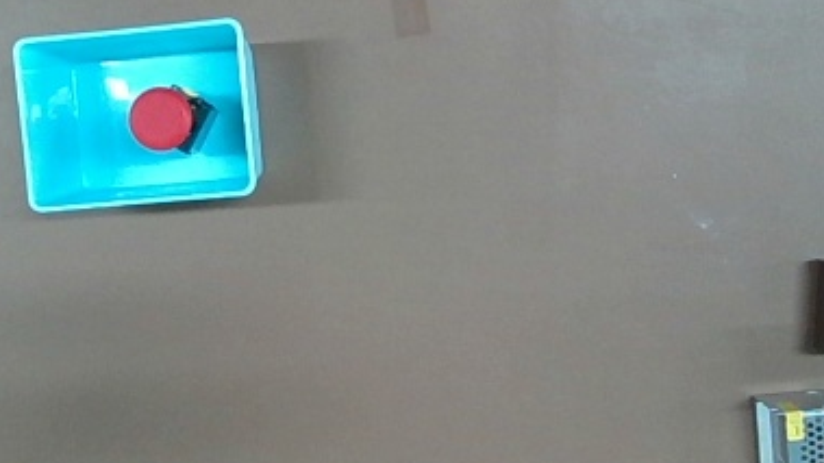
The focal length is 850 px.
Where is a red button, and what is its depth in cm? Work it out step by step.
Position in the image: (159, 118)
Edges: (129, 119), (194, 119)
Size in the image = 194 − 129 = 65 px
Physical size ≈ 3.9 cm
Distance = focal length × physical size / size in the image = 850 × 3.9 / 65 = 51.0 cm
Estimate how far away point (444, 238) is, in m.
0.577
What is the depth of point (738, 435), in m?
0.574
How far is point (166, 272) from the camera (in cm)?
58.8
